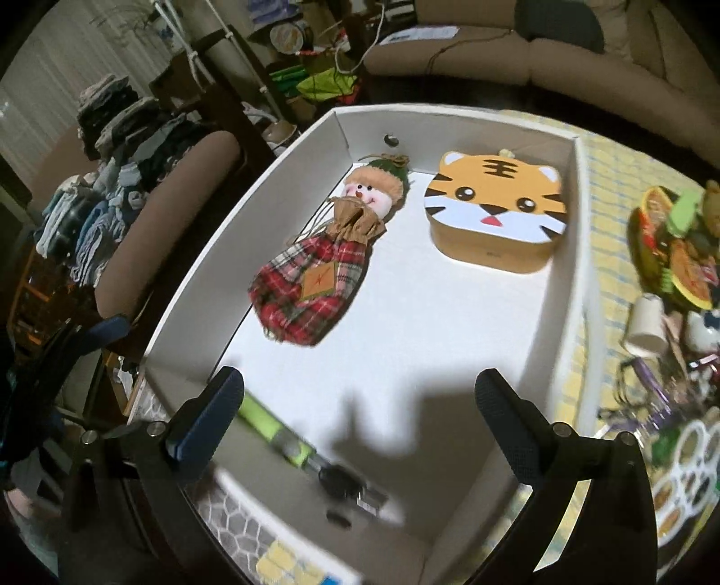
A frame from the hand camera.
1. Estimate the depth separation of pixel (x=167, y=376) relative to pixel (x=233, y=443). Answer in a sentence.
My estimate is 4.4 cm.
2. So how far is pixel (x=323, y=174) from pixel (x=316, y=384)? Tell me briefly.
Roughly 26.9 cm in a straight line.
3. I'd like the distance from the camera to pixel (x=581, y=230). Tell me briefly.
Approximately 14.2 cm.
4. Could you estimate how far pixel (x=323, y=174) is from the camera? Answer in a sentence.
The depth is 35.6 cm.
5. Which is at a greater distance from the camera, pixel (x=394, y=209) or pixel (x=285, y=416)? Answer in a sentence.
Pixel (x=394, y=209) is more distant.
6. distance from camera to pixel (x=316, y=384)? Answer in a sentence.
Its depth is about 25.9 cm.
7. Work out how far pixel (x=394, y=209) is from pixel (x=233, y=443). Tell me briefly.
Looks like 30.6 cm.
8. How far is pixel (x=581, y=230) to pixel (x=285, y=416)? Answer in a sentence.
The distance is about 30.3 cm.
